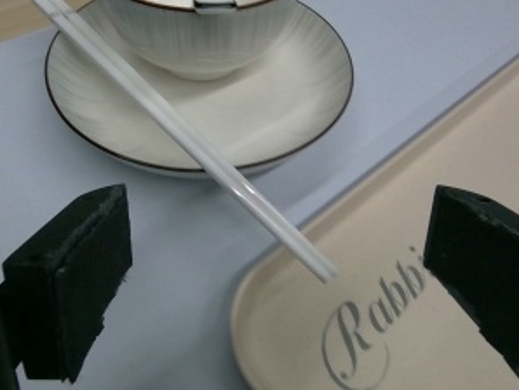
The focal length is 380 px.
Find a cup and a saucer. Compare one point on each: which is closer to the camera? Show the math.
Cup: pixel (201, 20), depth ≈ 17.9 cm
Saucer: pixel (265, 110), depth ≈ 23.7 cm
Comparison: 17.9 < 23.7
Answer: cup
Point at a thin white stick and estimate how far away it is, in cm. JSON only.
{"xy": [61, 14], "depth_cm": 22.9}
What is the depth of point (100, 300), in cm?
7.9
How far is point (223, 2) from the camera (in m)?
0.174
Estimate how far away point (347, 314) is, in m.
0.176
